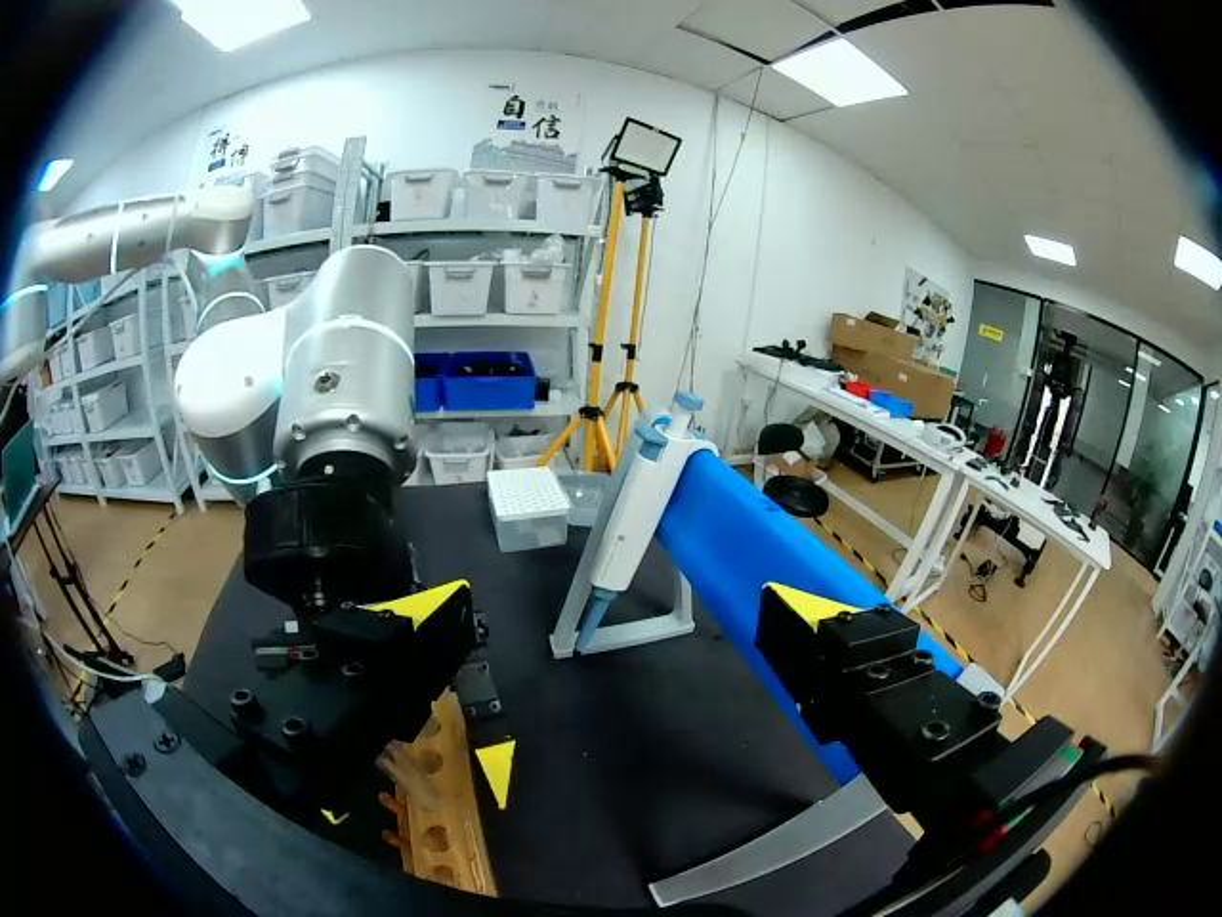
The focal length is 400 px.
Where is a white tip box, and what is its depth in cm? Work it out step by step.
Position in the image: (526, 507)
Edges: (492, 513), (569, 503)
Apparent size = √((569 - 492)² + (513 - 503)²) = 78 px
True size ≈ 10.8 cm
Distance from the camera = focal length × true size / apparent size = 400 × 10.8 / 78 = 55.4 cm
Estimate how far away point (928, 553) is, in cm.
139.5
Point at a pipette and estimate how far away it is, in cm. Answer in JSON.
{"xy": [640, 495], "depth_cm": 24.8}
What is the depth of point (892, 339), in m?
2.806
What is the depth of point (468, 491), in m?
0.673
